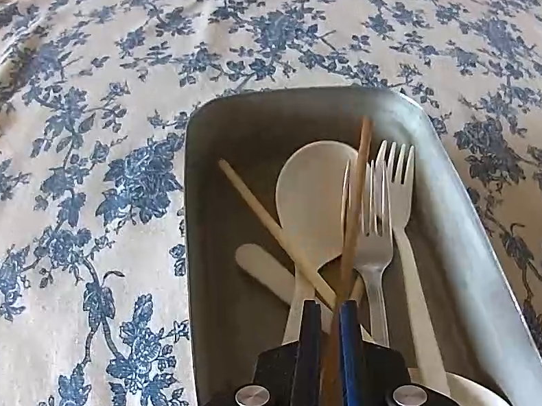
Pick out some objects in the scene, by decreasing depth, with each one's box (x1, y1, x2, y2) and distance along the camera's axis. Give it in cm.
1. white plastic spoon: [275, 141, 357, 342]; 21.0 cm
2. silver fork: [354, 159, 394, 347]; 20.9 cm

